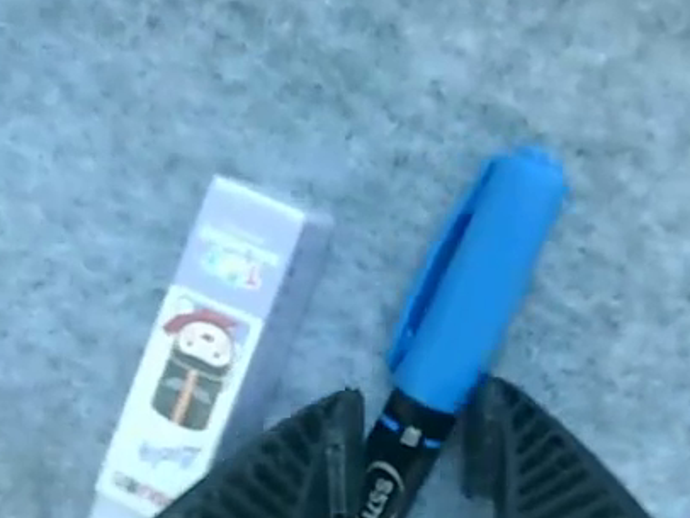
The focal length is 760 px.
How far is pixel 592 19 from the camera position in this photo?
12.5 cm

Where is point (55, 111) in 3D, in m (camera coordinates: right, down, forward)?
(-0.054, -0.027, 0.150)

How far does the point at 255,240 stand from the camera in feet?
0.416

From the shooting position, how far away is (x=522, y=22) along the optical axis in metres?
0.128

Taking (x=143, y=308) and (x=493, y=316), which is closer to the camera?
(x=493, y=316)

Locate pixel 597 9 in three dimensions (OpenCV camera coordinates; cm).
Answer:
(4.2, -4.1, 12.5)

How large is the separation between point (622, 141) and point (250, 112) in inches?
2.58

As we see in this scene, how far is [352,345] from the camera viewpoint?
139 millimetres

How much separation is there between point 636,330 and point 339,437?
53 mm

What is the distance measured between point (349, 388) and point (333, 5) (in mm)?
68

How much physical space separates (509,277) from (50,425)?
3.65 inches

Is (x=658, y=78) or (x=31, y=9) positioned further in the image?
(x=31, y=9)

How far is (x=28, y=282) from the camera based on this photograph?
0.152 metres

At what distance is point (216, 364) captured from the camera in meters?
0.130

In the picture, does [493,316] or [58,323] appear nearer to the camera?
[493,316]

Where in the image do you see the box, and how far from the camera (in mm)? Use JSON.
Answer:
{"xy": [208, 354], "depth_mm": 130}

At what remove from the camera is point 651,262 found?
0.409ft

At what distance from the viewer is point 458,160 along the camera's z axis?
0.132 metres

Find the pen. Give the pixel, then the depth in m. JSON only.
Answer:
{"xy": [471, 277], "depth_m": 0.125}
